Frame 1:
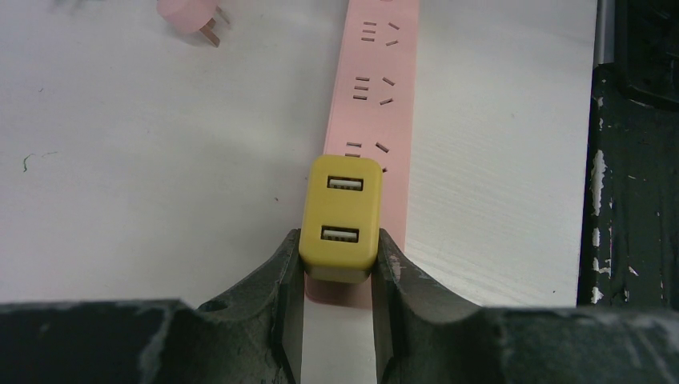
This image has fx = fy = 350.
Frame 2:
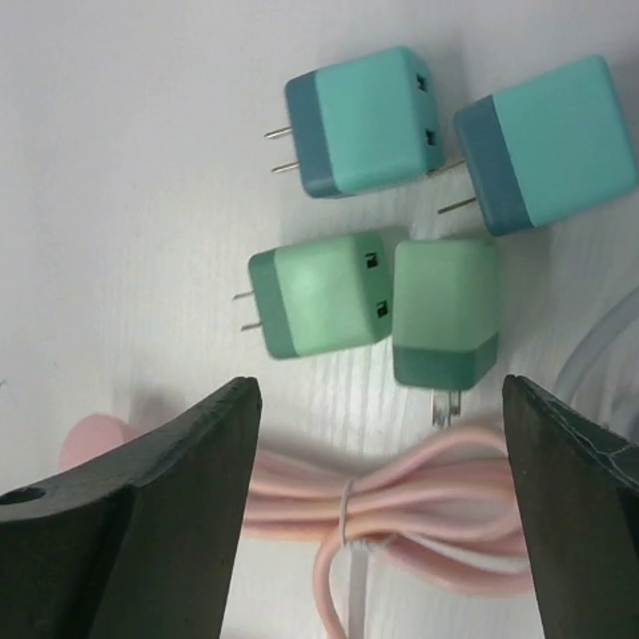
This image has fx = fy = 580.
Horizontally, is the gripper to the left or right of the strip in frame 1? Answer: left
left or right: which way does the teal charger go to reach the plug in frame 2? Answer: left
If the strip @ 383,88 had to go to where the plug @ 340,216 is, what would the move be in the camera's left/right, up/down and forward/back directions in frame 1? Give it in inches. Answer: 0.9 in to the left; 2.6 in down; 2.9 in back
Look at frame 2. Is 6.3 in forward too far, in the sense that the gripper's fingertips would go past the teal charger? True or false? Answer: true
